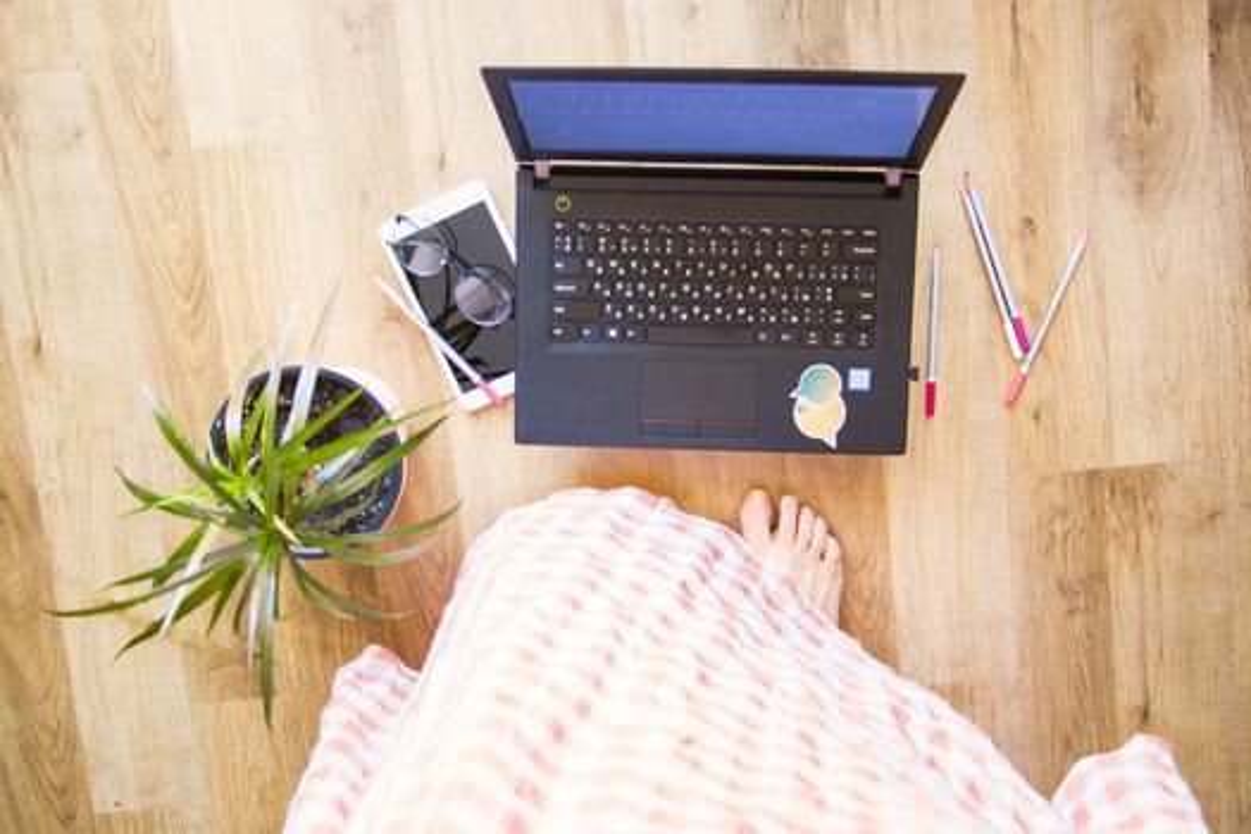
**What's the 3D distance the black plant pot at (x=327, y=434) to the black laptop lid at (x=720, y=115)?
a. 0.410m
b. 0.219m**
a. 0.410m

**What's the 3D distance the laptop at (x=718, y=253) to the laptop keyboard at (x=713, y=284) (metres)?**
0.025m

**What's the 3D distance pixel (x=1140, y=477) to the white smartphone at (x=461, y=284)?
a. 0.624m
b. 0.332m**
a. 0.624m

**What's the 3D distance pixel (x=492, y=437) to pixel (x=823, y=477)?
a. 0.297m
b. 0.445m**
a. 0.297m

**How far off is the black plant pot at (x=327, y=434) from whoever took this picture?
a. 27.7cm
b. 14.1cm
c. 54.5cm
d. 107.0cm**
d. 107.0cm

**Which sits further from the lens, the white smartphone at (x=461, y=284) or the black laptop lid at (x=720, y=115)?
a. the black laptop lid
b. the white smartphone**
b. the white smartphone

